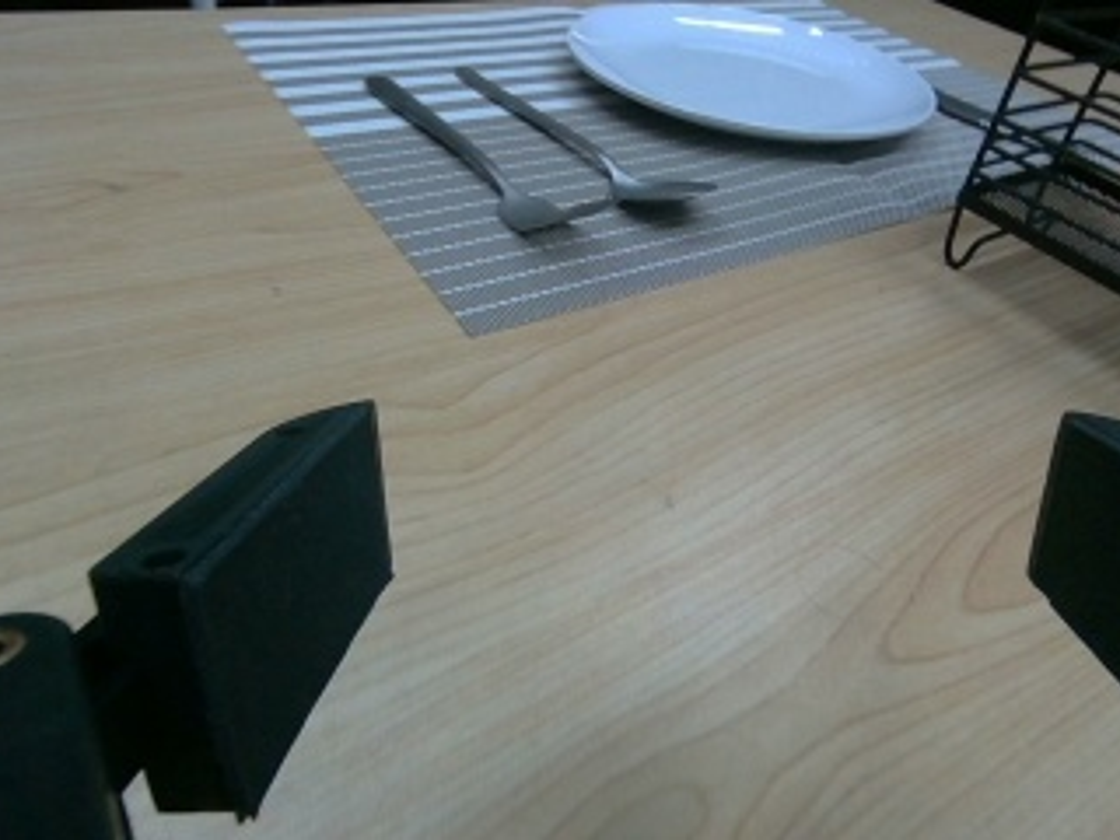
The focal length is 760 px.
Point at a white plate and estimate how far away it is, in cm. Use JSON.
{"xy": [747, 71], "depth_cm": 43.5}
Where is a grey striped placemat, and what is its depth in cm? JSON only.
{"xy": [806, 194], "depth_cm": 33.3}
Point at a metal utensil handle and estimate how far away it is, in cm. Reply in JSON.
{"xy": [386, 89], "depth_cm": 35.4}
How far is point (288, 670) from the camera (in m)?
0.075
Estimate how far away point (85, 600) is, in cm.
15.2
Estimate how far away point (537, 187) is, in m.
0.306
